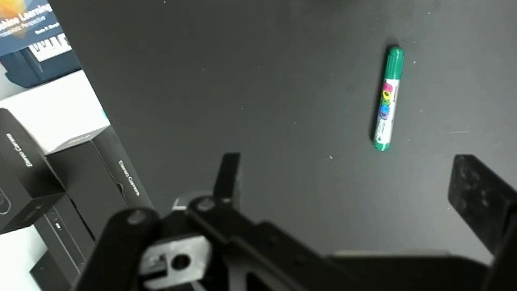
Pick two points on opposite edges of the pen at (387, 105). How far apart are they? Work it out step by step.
Actual span ~ 11.9 cm
Edge pixels: (380, 150), (397, 46)
Span in the image = sqrt((397 - 380)**2 + (150 - 46)**2) = 105 px
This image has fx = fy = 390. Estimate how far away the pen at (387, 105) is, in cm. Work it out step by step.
Depth = focal length * actual span / span in the image = 390 * 11.9 / 105 = 44.2 cm
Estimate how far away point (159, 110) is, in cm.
47.5
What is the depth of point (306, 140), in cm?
47.4
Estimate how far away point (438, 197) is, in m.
0.49
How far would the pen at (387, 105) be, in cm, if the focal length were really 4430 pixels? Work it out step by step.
Depth = focal length * actual span / span in the image = 4430 * 11.9 / 105 = 502.1 cm
